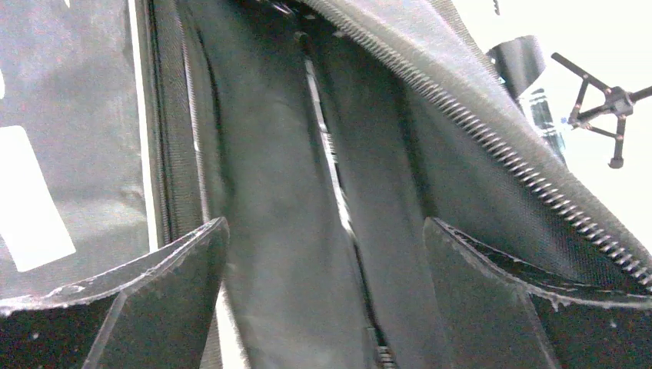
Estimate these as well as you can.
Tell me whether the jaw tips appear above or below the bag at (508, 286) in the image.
above

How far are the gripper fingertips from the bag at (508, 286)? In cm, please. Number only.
8.3

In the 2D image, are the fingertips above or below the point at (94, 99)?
below

